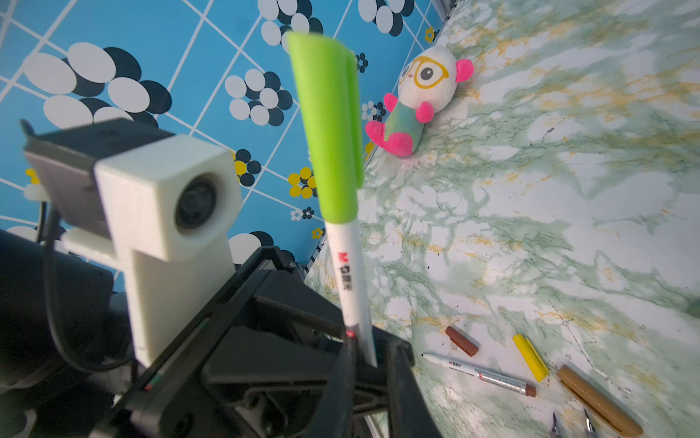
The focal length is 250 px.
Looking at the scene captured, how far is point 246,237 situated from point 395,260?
359 mm

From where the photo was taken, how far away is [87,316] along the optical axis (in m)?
0.122

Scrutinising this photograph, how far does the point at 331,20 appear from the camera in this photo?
48.9 cm

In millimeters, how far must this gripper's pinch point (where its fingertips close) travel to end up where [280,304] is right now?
50

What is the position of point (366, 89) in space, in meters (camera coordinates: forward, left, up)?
(0.584, 0.007, 0.277)

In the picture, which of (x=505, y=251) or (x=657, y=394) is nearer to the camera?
(x=657, y=394)

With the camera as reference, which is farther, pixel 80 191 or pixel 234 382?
pixel 234 382

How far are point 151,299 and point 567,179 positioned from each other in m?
0.380

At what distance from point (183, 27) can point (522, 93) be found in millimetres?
531

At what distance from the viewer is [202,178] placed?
3.22 inches

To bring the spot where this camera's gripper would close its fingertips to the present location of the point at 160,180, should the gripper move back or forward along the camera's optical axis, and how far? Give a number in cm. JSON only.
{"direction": "back", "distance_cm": 2.8}

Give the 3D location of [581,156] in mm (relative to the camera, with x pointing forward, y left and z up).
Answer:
(288, -249, 62)

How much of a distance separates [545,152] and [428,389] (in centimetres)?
32.7

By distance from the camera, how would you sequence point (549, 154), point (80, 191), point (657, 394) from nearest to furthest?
point (80, 191), point (657, 394), point (549, 154)

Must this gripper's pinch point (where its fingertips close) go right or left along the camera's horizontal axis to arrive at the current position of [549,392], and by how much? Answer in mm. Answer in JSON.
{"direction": "right", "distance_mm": 178}

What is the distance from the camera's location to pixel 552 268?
272 millimetres

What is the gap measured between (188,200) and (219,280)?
64 millimetres

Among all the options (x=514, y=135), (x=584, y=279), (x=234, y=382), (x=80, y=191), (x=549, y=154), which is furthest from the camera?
(x=514, y=135)

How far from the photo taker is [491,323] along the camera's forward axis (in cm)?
29.6

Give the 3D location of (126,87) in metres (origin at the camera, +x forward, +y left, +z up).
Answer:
(0.372, 0.374, 0.180)

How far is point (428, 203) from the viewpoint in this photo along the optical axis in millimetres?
415

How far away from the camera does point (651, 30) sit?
0.927 feet

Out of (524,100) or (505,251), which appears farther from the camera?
(524,100)

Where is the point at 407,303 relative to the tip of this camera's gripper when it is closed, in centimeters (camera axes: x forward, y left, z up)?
(28.7, -5.9, -8.1)

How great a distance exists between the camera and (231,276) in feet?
0.454

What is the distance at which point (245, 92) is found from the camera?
45.6 cm

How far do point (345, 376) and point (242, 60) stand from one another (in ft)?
1.715
